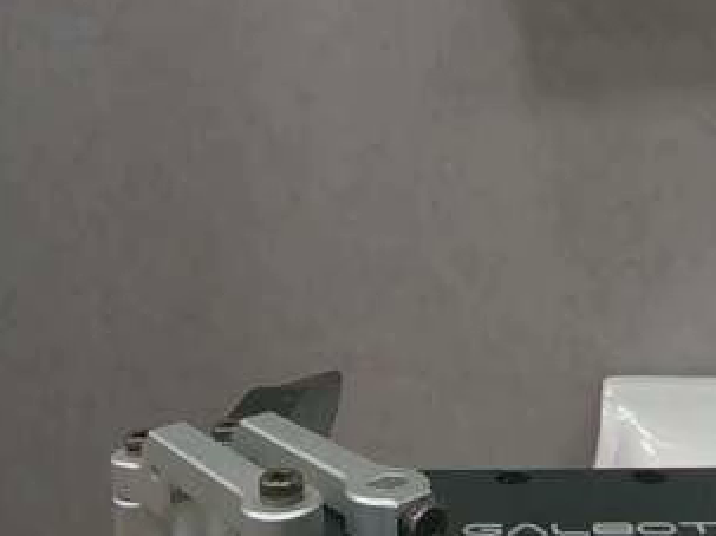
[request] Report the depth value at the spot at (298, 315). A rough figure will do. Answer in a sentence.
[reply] As far as I can tell, the spot at (298, 315) is 879 millimetres from the camera.
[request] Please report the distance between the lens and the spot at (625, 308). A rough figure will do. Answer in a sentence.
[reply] The picture puts the spot at (625, 308) at a depth of 769 millimetres.
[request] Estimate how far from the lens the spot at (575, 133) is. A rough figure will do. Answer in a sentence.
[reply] The distance between the lens and the spot at (575, 133) is 743 millimetres.
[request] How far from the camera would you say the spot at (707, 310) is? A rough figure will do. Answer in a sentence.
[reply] The distance between the lens and the spot at (707, 310) is 746 millimetres.
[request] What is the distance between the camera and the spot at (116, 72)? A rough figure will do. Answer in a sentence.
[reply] The range from the camera to the spot at (116, 72) is 872 millimetres.
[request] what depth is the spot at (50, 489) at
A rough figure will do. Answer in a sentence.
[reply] The picture puts the spot at (50, 489) at a depth of 1034 millimetres.
